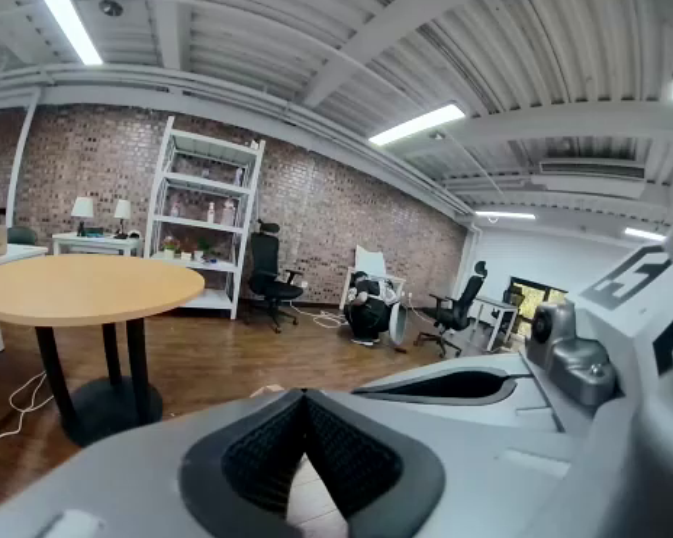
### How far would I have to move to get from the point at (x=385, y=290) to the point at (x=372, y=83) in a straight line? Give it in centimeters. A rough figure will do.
about 242 cm

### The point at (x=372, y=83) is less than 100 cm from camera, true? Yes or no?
no

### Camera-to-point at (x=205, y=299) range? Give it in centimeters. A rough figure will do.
about 214 cm

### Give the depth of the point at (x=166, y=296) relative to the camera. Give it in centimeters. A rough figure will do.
about 56 cm

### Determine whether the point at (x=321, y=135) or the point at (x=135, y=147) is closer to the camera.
the point at (x=135, y=147)

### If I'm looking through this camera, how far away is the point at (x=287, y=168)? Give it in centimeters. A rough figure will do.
about 284 cm

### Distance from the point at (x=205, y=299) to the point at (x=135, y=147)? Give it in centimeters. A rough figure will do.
about 205 cm

